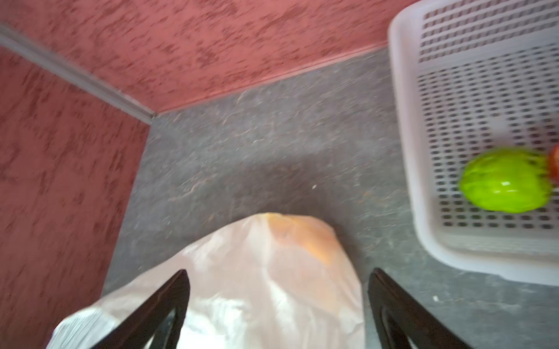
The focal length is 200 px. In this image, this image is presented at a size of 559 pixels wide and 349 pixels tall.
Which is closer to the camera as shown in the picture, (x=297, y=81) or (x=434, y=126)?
(x=434, y=126)

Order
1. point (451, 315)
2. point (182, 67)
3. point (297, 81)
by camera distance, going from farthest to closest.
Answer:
1. point (182, 67)
2. point (297, 81)
3. point (451, 315)

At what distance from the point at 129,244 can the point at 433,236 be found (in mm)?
756

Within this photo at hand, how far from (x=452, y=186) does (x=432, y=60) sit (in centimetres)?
21.2

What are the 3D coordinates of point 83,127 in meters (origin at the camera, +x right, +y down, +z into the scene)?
(-0.624, -0.127, 0.633)

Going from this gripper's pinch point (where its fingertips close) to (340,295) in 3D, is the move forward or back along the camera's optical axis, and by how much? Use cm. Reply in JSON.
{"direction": "forward", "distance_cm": 14.7}

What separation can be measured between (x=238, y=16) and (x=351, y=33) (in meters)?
0.24

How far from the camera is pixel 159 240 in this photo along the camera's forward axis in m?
0.55

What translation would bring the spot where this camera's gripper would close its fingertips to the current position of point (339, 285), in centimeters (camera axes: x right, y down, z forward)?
(8.2, 8.7, 15.3)

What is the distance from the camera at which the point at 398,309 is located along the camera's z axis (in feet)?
0.24

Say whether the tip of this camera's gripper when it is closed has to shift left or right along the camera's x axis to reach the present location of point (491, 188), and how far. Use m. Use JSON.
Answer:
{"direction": "right", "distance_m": 0.245}

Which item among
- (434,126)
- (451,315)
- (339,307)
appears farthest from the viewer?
(434,126)

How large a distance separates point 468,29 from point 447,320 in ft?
1.32

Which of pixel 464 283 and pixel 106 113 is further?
pixel 106 113

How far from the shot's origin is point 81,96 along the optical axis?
630 mm

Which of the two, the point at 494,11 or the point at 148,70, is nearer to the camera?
the point at 494,11

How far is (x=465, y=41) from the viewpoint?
0.32 metres

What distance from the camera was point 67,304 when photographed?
0.58 m

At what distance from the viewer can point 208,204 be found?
50.9 centimetres

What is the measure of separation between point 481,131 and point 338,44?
313mm

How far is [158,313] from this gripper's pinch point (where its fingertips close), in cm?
4.8

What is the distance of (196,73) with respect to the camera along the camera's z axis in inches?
22.82

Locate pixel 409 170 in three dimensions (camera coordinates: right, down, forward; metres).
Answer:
(0.161, 0.002, 0.236)

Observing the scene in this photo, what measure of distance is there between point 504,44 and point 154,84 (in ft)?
2.74

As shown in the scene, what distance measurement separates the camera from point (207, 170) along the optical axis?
55.0 cm

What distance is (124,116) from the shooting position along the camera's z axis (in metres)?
0.74

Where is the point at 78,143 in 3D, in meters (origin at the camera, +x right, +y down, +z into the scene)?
(-0.628, -0.078, 0.620)
